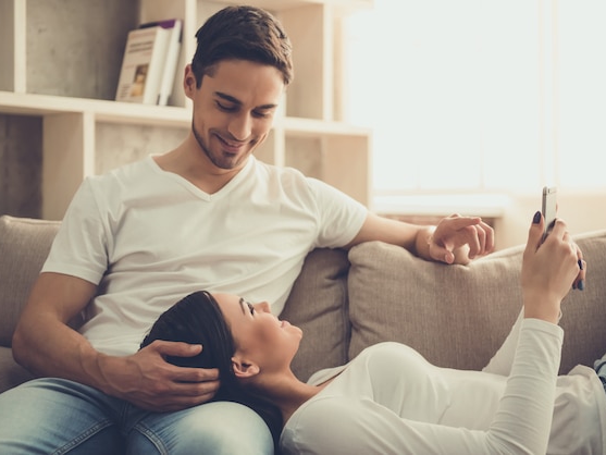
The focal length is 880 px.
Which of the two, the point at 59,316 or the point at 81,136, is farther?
the point at 81,136

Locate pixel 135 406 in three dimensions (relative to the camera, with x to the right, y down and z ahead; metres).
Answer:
(-0.32, 0.35, 1.71)

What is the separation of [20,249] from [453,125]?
2553 millimetres

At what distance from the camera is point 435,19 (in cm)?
421

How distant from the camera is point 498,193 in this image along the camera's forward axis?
4.03 meters

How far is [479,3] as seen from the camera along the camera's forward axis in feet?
13.3

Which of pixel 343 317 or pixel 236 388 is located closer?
pixel 236 388

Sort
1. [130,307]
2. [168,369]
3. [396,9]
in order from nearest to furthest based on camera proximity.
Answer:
[168,369] → [130,307] → [396,9]

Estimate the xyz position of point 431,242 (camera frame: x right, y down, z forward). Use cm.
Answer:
(30, 3, 206)

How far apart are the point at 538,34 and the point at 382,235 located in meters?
2.01

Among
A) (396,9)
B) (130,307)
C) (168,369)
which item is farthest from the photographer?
(396,9)

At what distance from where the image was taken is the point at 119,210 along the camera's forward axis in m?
1.98

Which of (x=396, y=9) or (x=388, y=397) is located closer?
(x=388, y=397)

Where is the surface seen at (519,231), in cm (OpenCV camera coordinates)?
(95, 2, 387)

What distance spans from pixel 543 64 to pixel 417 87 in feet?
2.31

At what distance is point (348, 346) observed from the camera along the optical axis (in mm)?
2111

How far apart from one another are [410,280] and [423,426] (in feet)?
1.94

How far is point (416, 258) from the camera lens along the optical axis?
209 cm

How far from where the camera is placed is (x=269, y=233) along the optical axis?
6.76 feet

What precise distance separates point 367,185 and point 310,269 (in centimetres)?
139

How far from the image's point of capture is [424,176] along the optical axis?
170 inches

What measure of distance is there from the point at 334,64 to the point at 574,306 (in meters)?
2.02

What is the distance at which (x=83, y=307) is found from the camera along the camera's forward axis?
6.32ft
